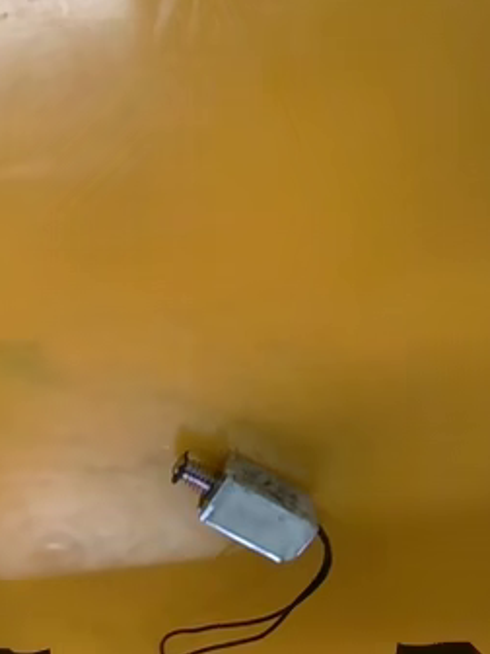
range to the spot at column 53, row 12: 12.0 cm
measured distance the spot at column 444, row 446 to the spot at column 131, row 368: 6.3 cm
nearer item, the spot at column 444, row 446 vs the spot at column 181, row 30: the spot at column 181, row 30
